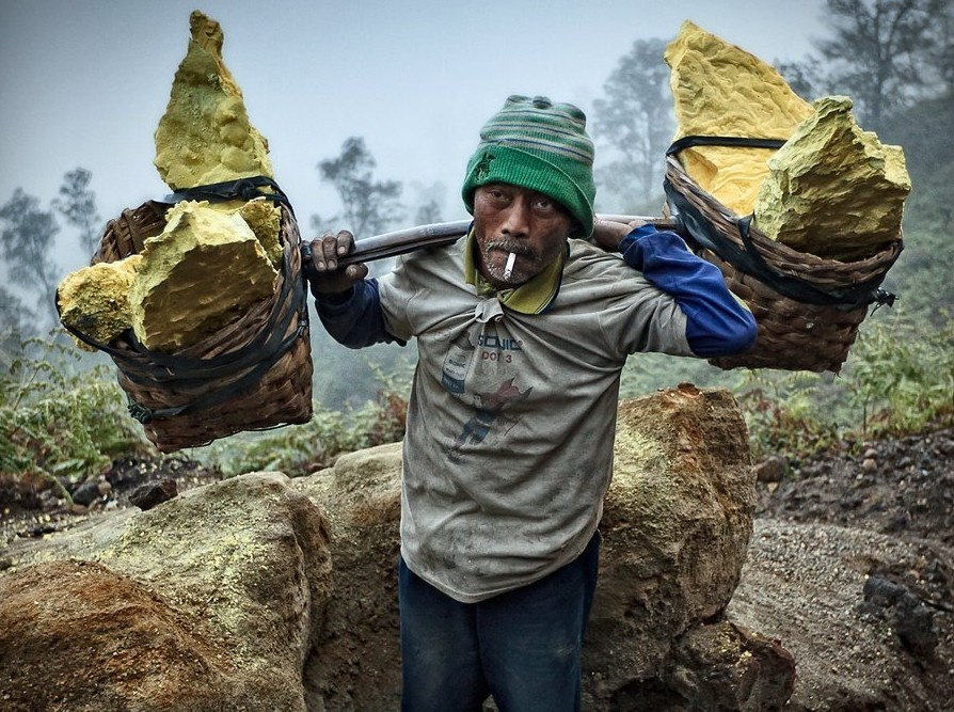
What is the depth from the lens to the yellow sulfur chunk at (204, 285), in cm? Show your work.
Edge pixels: (133, 331), (263, 247)
Real size across the view ~ 28.5 cm
Size in pixels = sqrt((263 - 133)**2 + (331 - 247)**2) = 155 px
Focal length ~ 1010 px
Depth = focal length * real size / size in pixels = 1010 * 28.5 / 155 = 185.7 cm
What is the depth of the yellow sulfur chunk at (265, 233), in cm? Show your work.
Edge pixels: (240, 206), (280, 266)
Real size across the view ~ 14.7 cm
Size in pixels = sqrt((280 - 240)**2 + (266 - 206)**2) = 72 px
Depth = focal length * real size / size in pixels = 1010 * 14.7 / 72 = 206.2 cm
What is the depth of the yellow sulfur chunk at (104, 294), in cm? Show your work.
Edge pixels: (99, 262), (99, 344)
Real size across the view ~ 15.7 cm
Size in pixels = 344 - 262 = 82 px
Depth = focal length * real size / size in pixels = 1010 * 15.7 / 82 = 193.4 cm
